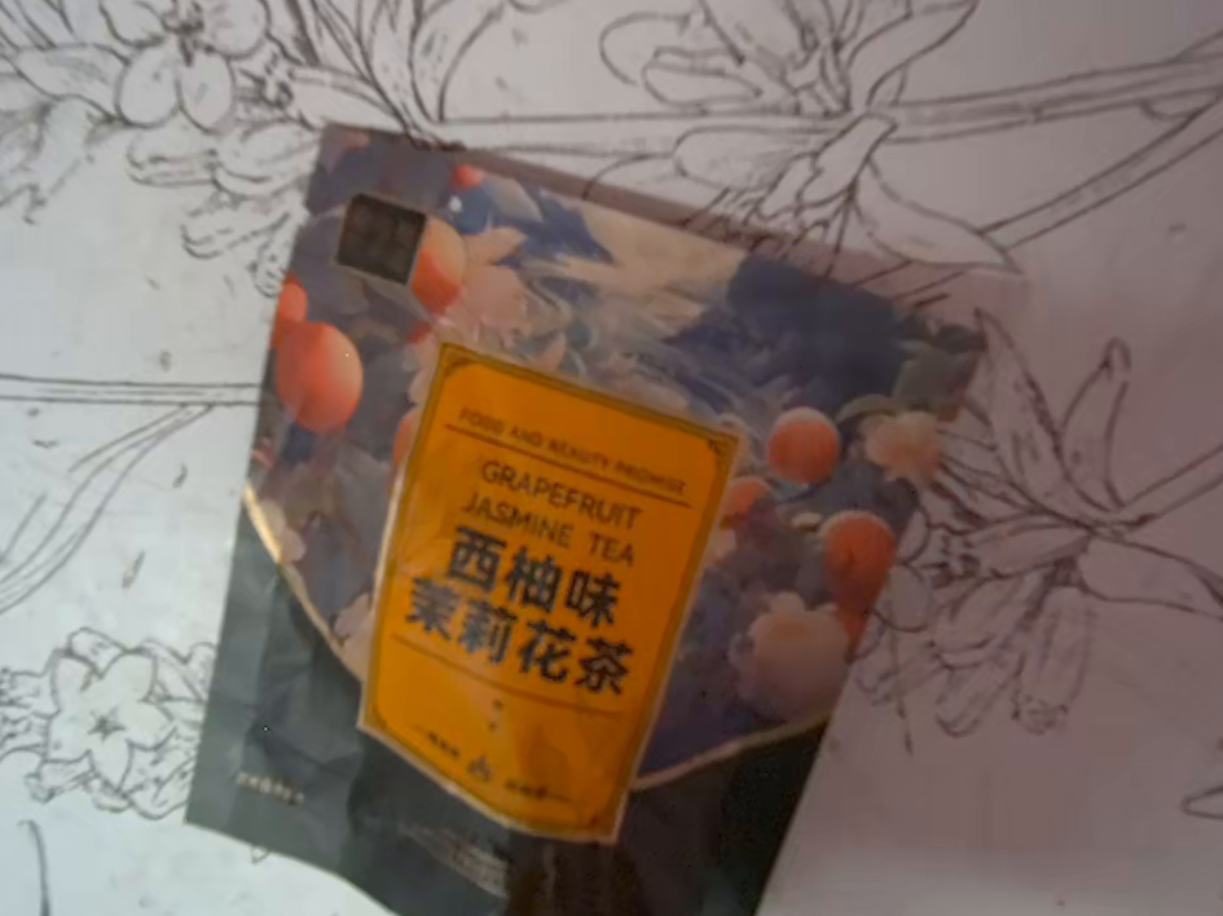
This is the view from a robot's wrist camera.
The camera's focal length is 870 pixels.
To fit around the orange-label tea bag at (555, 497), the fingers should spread 0.038 meters.
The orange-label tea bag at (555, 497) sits 0.104 meters from the camera.
